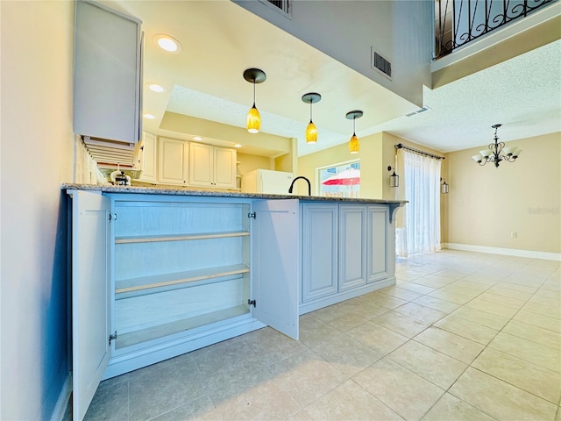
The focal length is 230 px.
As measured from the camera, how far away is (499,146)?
5082mm

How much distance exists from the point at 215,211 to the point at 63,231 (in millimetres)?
899

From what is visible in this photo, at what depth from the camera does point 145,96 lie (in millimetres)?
2500

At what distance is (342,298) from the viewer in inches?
93.4

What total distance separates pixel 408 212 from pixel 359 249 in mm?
3210

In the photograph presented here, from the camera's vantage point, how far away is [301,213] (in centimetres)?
204

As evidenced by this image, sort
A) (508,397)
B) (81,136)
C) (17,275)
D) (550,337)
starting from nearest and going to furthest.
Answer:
1. (17,275)
2. (508,397)
3. (81,136)
4. (550,337)

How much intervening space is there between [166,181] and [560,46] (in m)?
5.00

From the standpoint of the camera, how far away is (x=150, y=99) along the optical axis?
2.56m

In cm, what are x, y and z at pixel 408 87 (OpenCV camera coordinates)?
(152, -147, 268)

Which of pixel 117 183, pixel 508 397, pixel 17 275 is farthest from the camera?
pixel 117 183

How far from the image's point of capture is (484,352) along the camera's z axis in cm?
152

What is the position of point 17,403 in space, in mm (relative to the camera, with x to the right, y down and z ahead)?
(-798, 585, 685)

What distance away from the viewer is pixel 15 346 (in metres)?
0.68

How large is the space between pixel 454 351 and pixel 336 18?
2.82 m

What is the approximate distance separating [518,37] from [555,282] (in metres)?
3.10

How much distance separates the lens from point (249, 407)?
1.08 meters

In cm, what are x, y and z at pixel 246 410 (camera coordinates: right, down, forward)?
(-16, 95, 107)

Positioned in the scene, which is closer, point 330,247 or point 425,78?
point 330,247

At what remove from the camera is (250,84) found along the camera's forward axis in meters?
2.30

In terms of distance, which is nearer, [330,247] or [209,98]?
[330,247]

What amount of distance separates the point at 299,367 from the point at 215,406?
513 millimetres
